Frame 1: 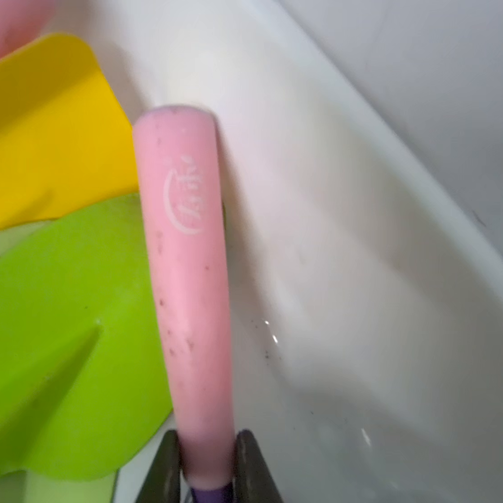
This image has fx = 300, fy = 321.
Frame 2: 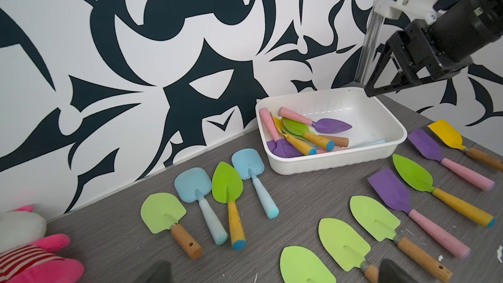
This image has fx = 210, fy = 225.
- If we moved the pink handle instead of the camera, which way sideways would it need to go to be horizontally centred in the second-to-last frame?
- right
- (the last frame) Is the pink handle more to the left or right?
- right
